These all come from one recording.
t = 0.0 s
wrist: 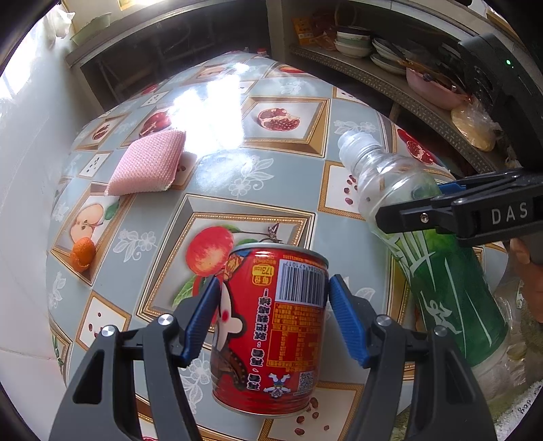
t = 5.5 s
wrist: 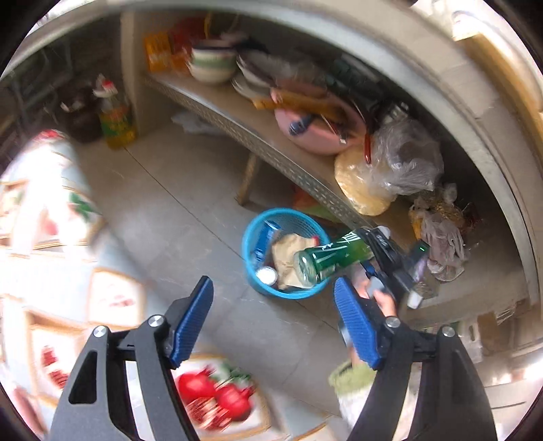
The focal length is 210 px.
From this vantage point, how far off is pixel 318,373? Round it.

roughly 0.58m

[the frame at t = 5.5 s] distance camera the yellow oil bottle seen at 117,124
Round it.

roughly 0.61m

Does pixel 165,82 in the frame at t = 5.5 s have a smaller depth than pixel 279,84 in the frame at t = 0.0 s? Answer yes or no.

no

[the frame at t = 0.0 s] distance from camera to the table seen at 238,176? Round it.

roughly 0.20m

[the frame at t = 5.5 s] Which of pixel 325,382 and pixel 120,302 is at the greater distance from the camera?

pixel 325,382

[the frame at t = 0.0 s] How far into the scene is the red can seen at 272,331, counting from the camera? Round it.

roughly 0.08m

